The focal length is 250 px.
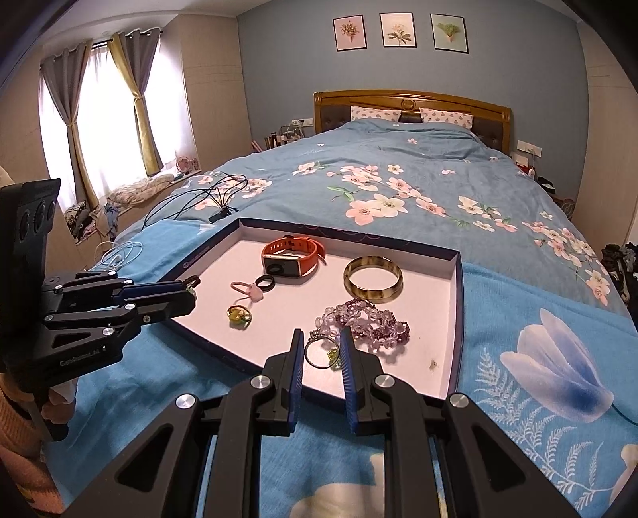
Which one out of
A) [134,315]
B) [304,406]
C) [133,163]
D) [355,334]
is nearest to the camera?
[134,315]

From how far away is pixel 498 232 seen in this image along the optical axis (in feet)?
1.55

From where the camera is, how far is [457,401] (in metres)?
0.06

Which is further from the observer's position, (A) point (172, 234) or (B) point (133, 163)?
(B) point (133, 163)

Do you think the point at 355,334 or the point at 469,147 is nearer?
the point at 355,334

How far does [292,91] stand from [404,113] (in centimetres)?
120.8

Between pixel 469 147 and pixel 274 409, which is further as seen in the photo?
pixel 469 147

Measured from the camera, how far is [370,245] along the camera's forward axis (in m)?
0.27

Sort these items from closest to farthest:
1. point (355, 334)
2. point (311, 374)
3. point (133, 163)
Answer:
point (311, 374)
point (355, 334)
point (133, 163)

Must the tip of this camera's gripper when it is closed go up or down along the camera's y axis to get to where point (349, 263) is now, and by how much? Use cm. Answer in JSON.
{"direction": "up", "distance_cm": 5.0}

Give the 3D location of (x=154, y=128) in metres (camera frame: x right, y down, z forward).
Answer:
(-1.688, -1.500, 1.718)

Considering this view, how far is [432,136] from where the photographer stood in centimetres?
137.0

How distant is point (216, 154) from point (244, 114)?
0.65 meters

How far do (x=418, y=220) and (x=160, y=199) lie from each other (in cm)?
218.5

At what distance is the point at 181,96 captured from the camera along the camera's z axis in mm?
1622

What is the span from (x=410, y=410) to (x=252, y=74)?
313.5cm

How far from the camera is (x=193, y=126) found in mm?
1842

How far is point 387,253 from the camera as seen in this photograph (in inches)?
10.52

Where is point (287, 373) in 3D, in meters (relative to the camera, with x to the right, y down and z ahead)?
(-0.012, 0.037, 0.086)

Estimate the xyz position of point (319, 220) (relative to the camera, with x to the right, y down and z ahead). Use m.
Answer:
(-0.002, -0.114, 0.496)

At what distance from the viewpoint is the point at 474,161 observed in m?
1.09

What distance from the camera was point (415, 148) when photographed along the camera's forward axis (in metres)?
1.19

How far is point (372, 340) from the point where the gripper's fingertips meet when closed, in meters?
0.08

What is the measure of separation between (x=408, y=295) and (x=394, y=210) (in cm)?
32.6

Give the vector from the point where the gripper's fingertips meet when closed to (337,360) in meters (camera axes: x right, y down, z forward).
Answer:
(0.012, 0.030, 0.055)

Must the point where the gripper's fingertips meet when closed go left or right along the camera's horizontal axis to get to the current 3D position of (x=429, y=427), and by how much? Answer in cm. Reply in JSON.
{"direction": "right", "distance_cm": 3.5}

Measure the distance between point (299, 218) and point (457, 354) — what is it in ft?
1.41
